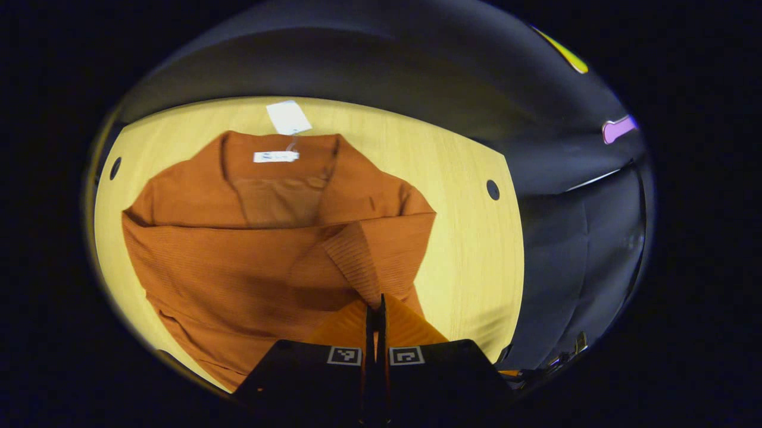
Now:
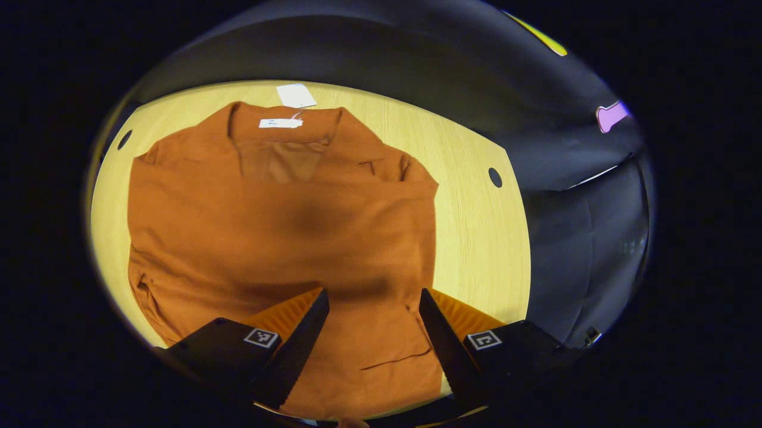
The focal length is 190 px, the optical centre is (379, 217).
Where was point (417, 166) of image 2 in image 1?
[415, 197]
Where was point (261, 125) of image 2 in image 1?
[255, 159]
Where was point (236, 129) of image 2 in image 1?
[230, 165]
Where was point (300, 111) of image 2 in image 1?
[295, 140]
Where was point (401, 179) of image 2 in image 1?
[400, 212]
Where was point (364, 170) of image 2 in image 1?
[364, 206]
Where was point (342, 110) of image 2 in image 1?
[338, 138]
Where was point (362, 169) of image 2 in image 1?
[363, 205]
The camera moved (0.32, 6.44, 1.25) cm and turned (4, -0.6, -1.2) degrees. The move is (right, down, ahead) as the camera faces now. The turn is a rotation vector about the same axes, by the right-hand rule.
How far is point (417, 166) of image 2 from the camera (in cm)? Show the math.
Same point in image 1: (415, 197)
Lens distortion: too large to triangulate
Depth by eye ≈ 25.5 cm
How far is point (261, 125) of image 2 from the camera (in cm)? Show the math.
Same point in image 1: (255, 159)
Lens distortion: too large to triangulate
Depth by eye ≈ 18.3 cm
